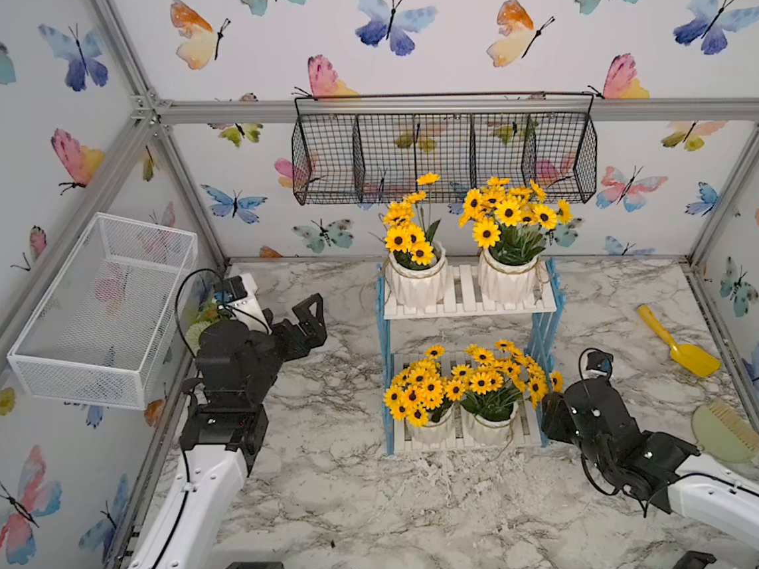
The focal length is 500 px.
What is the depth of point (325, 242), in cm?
123.6
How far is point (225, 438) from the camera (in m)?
0.559
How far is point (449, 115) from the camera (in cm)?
94.8
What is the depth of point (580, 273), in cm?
121.2
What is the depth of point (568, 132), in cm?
96.6
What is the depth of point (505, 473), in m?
0.898
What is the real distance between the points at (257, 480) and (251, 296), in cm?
39.3
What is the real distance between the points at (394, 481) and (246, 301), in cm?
42.2
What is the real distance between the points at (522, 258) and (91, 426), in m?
0.753
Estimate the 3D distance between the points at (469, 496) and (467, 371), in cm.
22.8
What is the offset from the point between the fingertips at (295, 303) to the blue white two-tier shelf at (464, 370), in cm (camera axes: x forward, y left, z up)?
4.0, -26.8, -11.0
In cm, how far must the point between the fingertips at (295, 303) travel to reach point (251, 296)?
11.0
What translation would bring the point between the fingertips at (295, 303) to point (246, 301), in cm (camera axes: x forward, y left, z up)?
-10.6, 3.7, 0.1
